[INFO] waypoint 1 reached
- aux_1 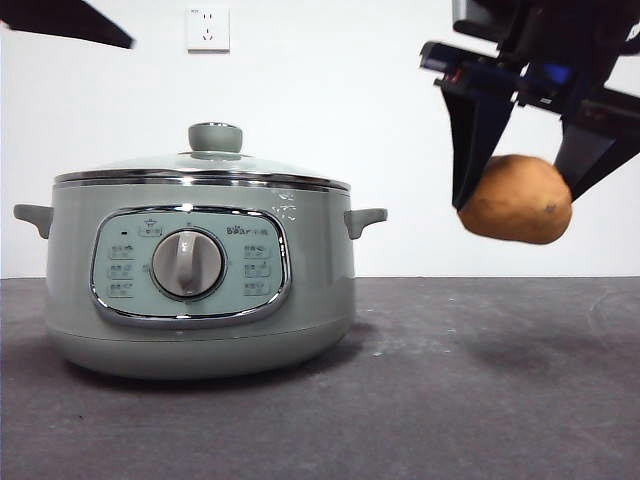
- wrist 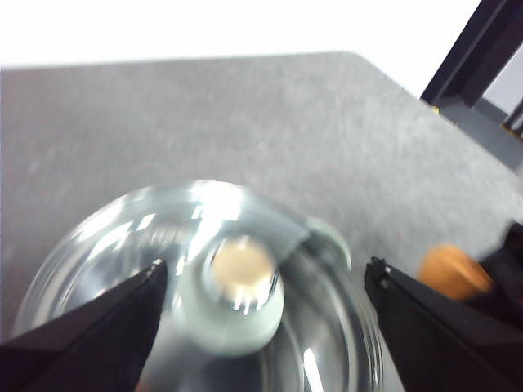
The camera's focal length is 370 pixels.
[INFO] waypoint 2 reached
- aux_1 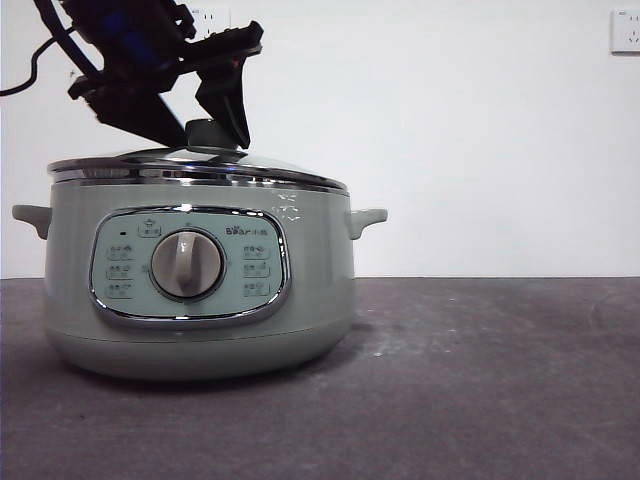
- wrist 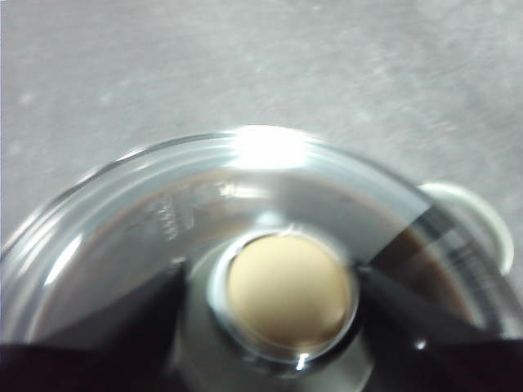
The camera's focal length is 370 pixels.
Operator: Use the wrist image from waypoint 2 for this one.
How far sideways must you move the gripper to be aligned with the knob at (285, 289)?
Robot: Best guess: 0.6 cm to the right.
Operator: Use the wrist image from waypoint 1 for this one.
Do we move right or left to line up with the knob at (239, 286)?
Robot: For the knob at (239, 286), it's left.
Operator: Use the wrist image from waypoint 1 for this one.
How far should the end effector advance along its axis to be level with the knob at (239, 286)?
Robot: Approximately 6.9 cm.
